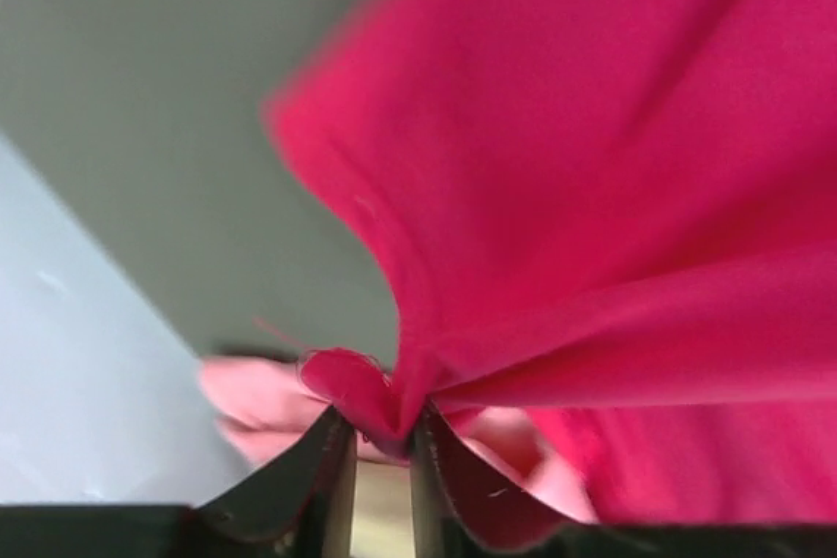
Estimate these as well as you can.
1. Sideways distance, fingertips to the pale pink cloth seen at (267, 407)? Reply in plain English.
0.057 meters to the left.
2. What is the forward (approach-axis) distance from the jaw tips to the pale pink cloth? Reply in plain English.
0.076 meters along the approach axis.
